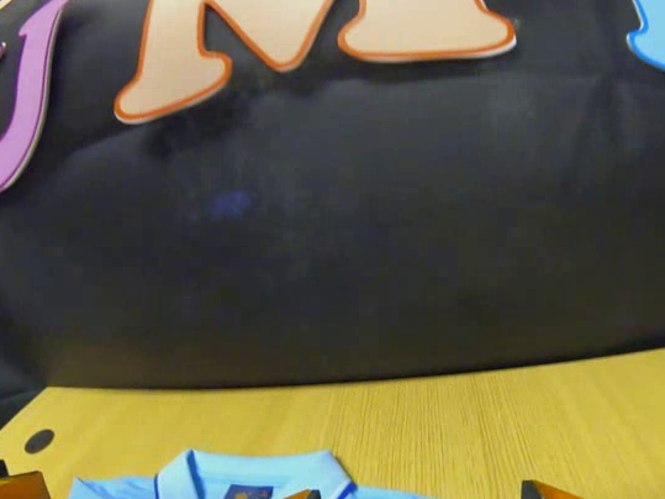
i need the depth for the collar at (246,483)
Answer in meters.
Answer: 0.253
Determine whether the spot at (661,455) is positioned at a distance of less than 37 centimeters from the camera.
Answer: yes
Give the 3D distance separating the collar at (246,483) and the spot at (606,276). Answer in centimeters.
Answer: 38.1
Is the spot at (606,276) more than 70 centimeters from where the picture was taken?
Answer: no
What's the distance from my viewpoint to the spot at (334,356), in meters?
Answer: 0.361
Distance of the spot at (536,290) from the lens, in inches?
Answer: 12.5
